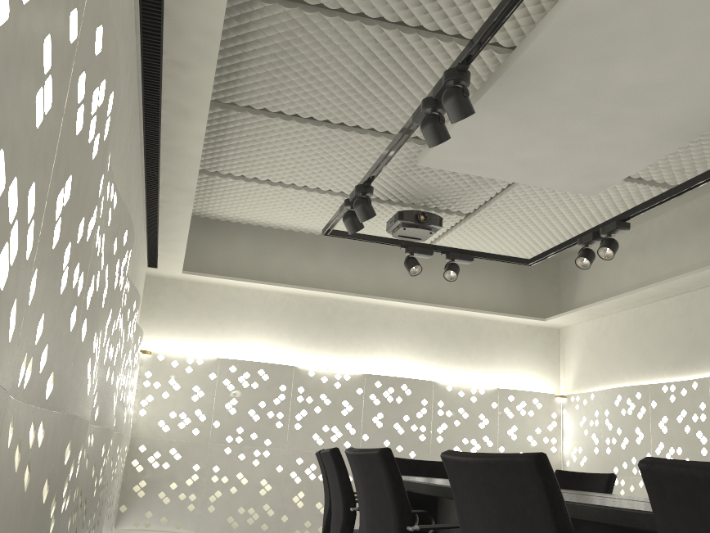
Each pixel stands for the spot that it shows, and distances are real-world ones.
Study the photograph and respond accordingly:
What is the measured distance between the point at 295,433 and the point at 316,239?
65.0 inches

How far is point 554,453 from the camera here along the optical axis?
6242 millimetres

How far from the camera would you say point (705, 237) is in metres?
5.01

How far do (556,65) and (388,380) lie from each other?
148 inches

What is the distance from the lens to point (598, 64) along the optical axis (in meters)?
2.62

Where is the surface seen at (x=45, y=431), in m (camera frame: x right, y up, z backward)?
(-0.58, -0.31, -1.34)

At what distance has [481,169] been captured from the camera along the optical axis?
11.8 feet

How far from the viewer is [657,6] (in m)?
2.29

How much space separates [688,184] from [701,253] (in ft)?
5.95

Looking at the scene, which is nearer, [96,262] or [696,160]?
[96,262]

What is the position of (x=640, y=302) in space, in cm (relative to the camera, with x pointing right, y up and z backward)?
(214, -27, -548)

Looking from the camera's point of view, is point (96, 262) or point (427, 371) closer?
point (96, 262)

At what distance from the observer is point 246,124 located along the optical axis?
13.4 ft

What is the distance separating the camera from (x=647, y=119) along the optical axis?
2995mm

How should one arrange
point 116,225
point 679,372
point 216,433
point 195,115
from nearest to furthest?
point 116,225 < point 195,115 < point 679,372 < point 216,433

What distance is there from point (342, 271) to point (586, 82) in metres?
3.72

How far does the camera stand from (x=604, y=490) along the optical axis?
3.81 meters

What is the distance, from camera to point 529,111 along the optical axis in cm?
300

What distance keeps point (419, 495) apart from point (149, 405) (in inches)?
89.5

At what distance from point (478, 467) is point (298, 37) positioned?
2.24 m

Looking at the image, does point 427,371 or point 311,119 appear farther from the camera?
point 427,371

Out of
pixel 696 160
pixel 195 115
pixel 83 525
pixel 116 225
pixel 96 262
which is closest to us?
pixel 96 262

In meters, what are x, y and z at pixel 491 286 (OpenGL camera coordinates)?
(1.23, -0.19, -6.61)
